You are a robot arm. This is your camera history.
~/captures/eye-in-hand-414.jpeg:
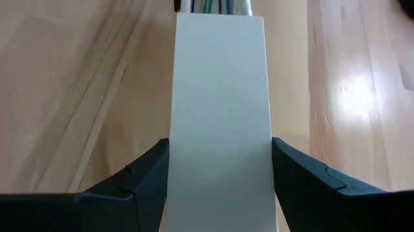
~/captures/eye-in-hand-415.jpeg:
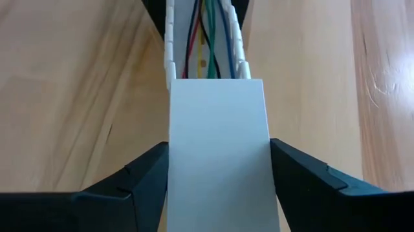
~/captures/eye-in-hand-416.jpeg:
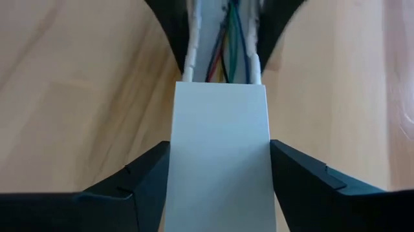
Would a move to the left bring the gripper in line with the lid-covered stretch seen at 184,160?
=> yep
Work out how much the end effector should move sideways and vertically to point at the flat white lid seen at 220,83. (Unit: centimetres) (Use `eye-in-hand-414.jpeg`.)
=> left by 0.4, then up by 3.4
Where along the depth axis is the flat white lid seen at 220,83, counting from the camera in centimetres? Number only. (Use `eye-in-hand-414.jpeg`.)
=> 10.4
